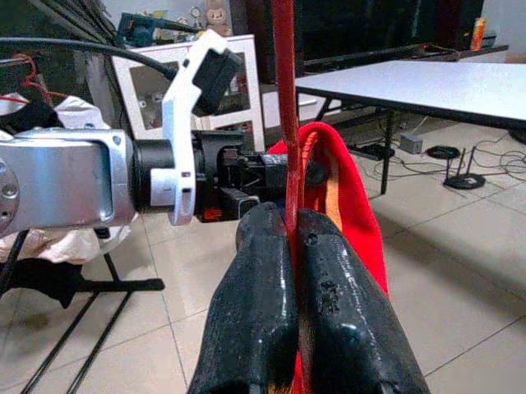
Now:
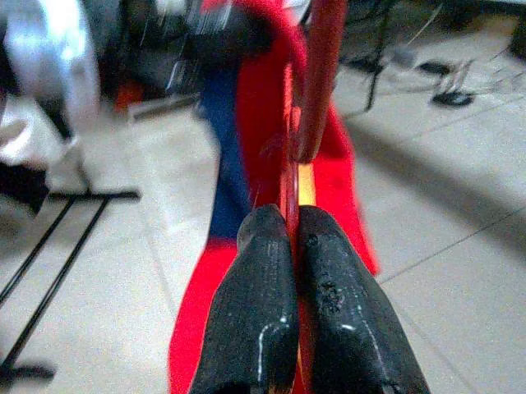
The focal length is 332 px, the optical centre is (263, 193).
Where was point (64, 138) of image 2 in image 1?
[103, 234]
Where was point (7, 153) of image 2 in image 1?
[51, 252]
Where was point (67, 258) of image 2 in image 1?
[91, 350]
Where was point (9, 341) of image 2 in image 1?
out of view
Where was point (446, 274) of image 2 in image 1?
[484, 371]
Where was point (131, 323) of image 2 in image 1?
out of view
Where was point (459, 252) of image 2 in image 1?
[495, 345]
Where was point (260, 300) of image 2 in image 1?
on the gripper
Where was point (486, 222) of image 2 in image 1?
[519, 311]
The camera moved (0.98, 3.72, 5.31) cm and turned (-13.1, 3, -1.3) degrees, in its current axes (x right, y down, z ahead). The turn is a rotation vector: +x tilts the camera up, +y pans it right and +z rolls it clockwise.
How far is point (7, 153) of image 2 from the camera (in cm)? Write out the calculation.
Match in image 1: (51, 252)
Lens distortion: small
Without the rotation = (51, 252) rotated by (13.1, -3, 1.3) degrees = (28, 171)
Shift in x = 28 − 7 = 21 px
Pixels from centre = 28 − 263 = -235 px
Depth = (focal length × move right − pixels from centre × move ahead) ÷ shift = (332 × 0.98 − (-235) × 5.31) ÷ 21 = (325.36 − (-1247.85)) ÷ 21 = 1573.21 ÷ 21 = 74.9 cm
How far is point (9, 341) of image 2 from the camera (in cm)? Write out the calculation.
Match in image 1: out of view, so can't triangulate
Depth by eye ≈ 85.9 cm
